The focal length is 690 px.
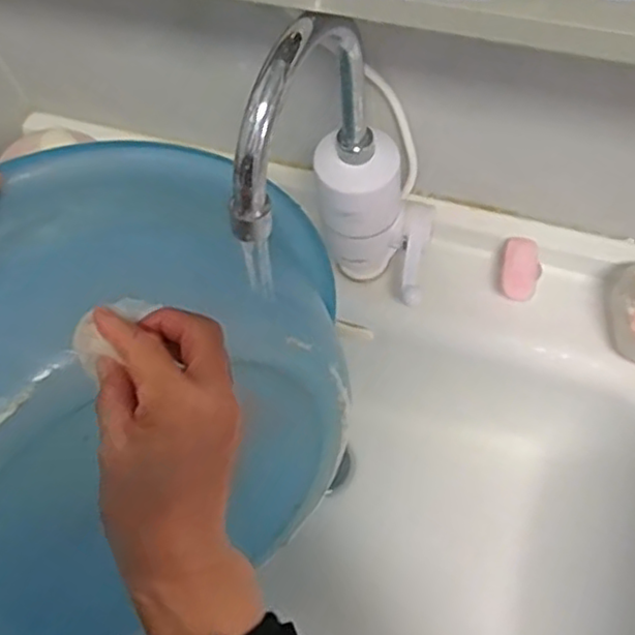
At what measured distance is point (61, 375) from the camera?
387mm

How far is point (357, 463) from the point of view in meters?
0.732

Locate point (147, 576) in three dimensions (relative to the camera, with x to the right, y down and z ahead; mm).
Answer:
(-73, 111, 322)

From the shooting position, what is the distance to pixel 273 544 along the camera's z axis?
1.871ft

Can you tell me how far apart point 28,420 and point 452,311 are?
42.4cm

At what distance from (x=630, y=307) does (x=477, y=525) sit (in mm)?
256

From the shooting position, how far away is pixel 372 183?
517mm

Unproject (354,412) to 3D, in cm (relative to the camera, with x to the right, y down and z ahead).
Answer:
(3.9, 9.5, 73.6)

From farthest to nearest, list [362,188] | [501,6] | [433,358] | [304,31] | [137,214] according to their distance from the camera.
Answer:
[433,358]
[362,188]
[137,214]
[304,31]
[501,6]

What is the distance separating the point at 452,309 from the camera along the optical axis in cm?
68.9

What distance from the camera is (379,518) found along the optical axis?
0.719 metres

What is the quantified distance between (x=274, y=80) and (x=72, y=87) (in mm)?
491

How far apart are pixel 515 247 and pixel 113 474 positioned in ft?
1.352

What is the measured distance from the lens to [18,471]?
39.8 centimetres

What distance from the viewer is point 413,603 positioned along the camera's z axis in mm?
682

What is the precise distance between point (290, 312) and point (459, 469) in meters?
0.328

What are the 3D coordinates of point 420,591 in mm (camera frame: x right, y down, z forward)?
(98, 253, 682)

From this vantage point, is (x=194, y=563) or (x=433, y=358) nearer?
(x=194, y=563)

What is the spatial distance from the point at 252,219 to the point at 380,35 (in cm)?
20.8

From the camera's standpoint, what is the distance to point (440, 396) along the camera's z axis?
70.9cm

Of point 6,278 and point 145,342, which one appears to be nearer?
point 145,342

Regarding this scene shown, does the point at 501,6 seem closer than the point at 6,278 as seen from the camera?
Yes

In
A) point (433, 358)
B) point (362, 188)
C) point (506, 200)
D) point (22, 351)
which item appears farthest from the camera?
point (433, 358)
